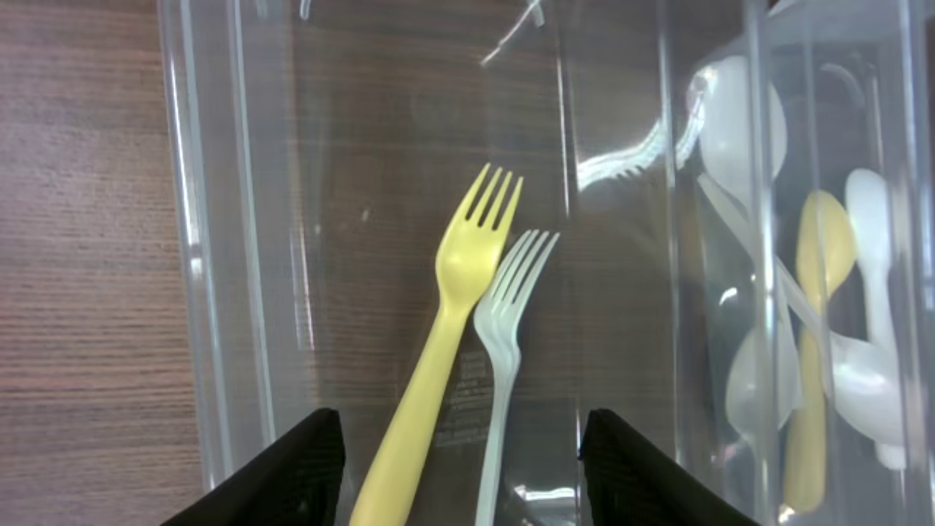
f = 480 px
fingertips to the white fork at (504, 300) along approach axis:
104 mm.
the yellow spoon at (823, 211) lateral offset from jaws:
Right 174 mm.
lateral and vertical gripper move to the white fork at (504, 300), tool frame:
Right 16 mm, down 30 mm.
